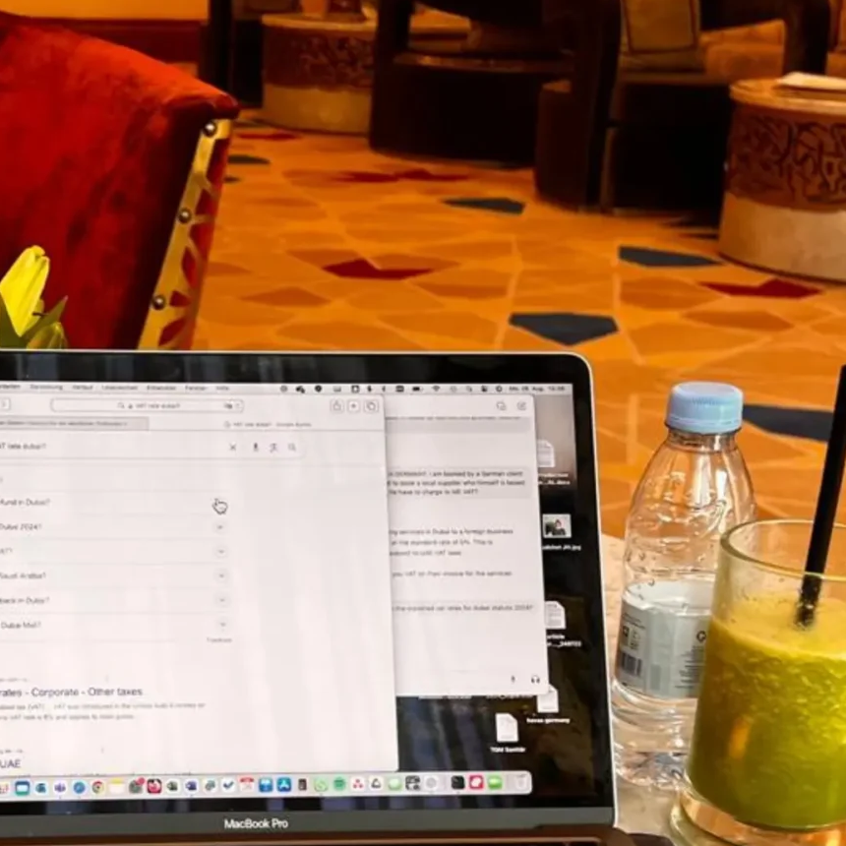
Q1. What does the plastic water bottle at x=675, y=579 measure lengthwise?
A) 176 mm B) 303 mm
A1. A) 176 mm

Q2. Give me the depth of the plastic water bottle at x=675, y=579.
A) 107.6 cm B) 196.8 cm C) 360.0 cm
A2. A) 107.6 cm

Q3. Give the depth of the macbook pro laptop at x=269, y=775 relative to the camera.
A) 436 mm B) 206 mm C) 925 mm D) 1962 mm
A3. C) 925 mm

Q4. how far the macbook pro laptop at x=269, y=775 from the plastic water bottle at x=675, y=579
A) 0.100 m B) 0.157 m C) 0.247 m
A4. C) 0.247 m

